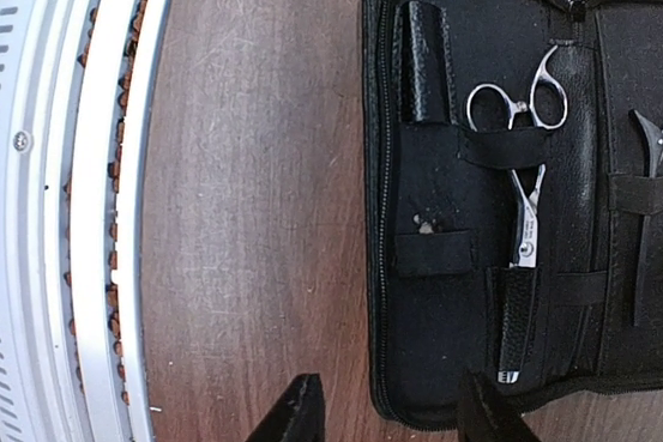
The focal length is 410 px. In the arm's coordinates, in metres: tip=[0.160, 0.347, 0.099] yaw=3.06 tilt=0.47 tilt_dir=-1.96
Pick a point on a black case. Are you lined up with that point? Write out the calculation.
Black case: pixel (636, 48)
Where the gripper would land: (363, 306)
Error right in the picture ≈ 0.144 m
Error up in the picture ≈ 0.121 m
Picture right, in the arm's axes = (cos(yaw), sin(yaw)) = (cos(3.06), sin(3.06)) = (-0.997, 0.082)
Picture up, in the arm's axes = (-sin(yaw), cos(yaw)) = (-0.082, -0.997)
Move = error right * picture right + error up * picture up = 0.144 * (-0.997, 0.082) + 0.121 * (-0.082, -0.997) = (-0.153, -0.109) m
Goal = tip + move = (0.160, 0.347) + (-0.153, -0.109) = (0.007, 0.238) m
Length of the move = sqrt((-0.153)^2 + (-0.109)^2) = 0.188 m
Lined up (within 0.02 m)? 0.188 >= 0.02, so no
